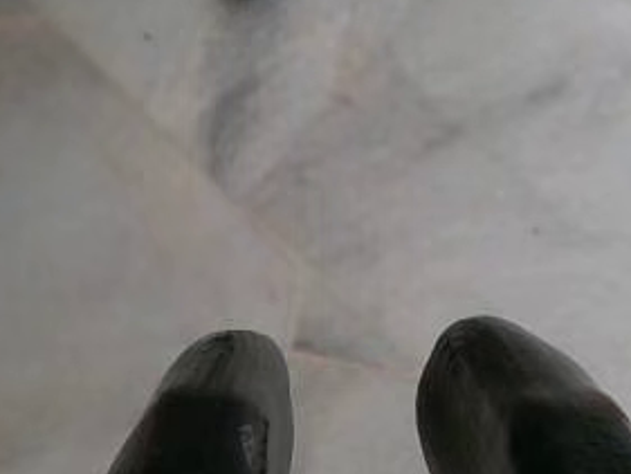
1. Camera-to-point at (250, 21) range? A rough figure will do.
78cm
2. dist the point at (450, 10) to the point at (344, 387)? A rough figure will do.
32cm
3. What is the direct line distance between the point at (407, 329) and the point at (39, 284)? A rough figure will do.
33cm
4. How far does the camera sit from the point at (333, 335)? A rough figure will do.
71cm
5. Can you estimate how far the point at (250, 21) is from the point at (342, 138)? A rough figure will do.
13cm
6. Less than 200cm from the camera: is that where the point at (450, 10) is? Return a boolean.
True
